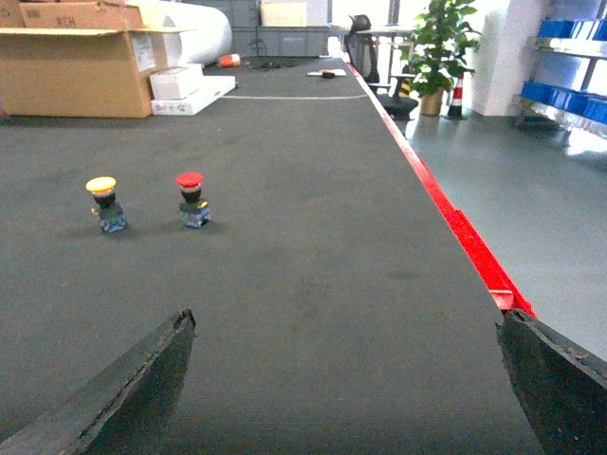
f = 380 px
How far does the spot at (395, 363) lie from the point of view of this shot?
About 37.0 cm
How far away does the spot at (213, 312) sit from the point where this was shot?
About 42.8 cm
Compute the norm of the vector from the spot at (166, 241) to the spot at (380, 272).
About 30.9 cm
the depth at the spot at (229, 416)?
About 32.7 cm
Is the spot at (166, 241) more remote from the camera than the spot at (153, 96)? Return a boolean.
False
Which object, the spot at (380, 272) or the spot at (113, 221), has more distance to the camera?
The spot at (113, 221)
